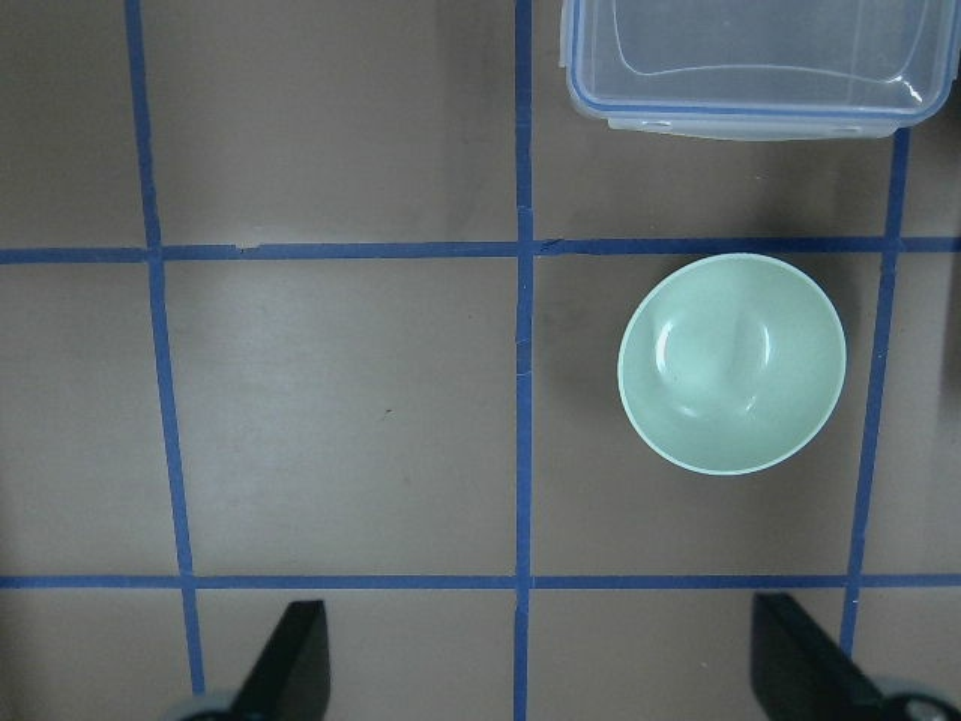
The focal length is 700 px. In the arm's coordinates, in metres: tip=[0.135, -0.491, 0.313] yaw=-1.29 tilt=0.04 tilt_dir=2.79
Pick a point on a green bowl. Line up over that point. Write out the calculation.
Green bowl: at (732, 359)
Spot straight below the gripper: (512, 380)
Gap right in the picture ≈ 0.145 m
Gap up in the picture ≈ 0.011 m
Picture right, in the arm's axes = (cos(yaw), sin(yaw)) = (cos(-1.29), sin(-1.29)) = (0.277, -0.961)
Picture up, in the arm's axes = (-sin(yaw), cos(yaw)) = (0.961, 0.277)
Move = gap right × picture right + gap up × picture up = 0.145 × (0.277, -0.961) + 0.011 × (0.961, 0.277) = (0.051, -0.136) m
Target = tip + move = (0.135, -0.491) + (0.051, -0.136) = (0.186, -0.627) m
Distance to move = √(0.051² + (-0.136)²) = 0.145 m
Lined up before the move (within 0.02 m)? 0.145 ≥ 0.02, so no
